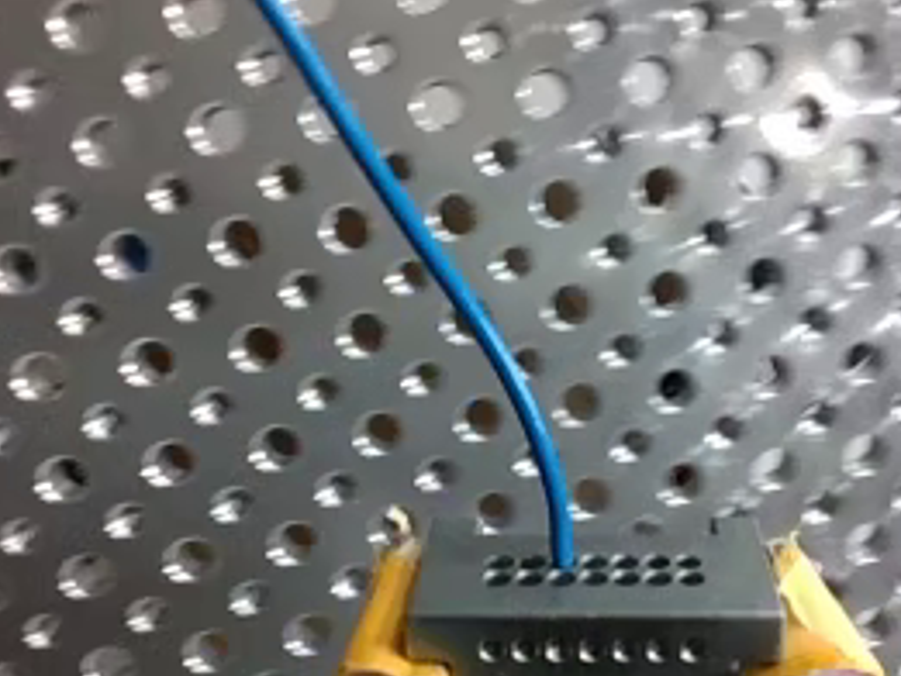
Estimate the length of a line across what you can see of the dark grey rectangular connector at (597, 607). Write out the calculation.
Actual span ≈ 4.3 cm
Endpoints: (412, 607), (781, 607)
Apparent span = 781 − 412 = 369 px
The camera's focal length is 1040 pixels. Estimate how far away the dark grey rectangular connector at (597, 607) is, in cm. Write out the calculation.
Distance = focal length × actual span / apparent span = 1040 × 4.3 / 369 = 12.1 cm
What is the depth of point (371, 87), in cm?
19.1
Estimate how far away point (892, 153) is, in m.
0.207
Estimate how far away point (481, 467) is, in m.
0.212
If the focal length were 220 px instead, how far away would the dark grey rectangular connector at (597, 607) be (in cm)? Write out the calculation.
Distance = focal length × actual span / apparent span = 220 × 4.3 / 369 = 2.6 cm
